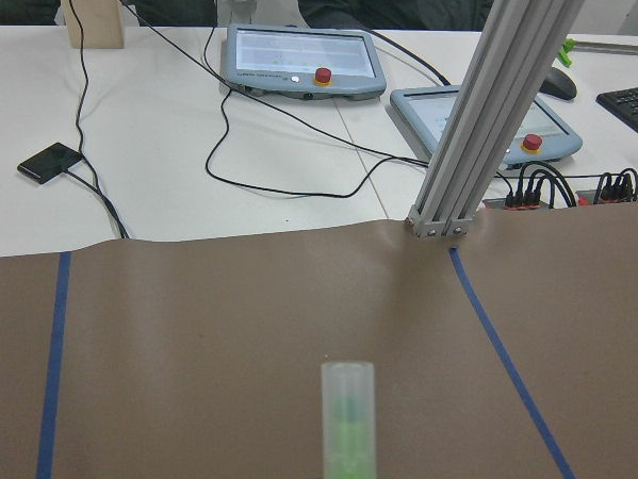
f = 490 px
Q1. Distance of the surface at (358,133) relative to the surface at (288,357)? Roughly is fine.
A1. Somewhere around 0.52 m.

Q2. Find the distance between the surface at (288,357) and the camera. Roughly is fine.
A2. Approximately 0.44 m.

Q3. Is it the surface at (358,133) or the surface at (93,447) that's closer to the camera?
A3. The surface at (93,447), by the look of it.

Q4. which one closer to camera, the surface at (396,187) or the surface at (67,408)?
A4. I'd say the surface at (67,408).

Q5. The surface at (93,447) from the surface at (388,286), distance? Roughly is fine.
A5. approx 0.30 m

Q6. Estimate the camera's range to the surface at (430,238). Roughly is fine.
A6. Somewhere near 0.56 m.

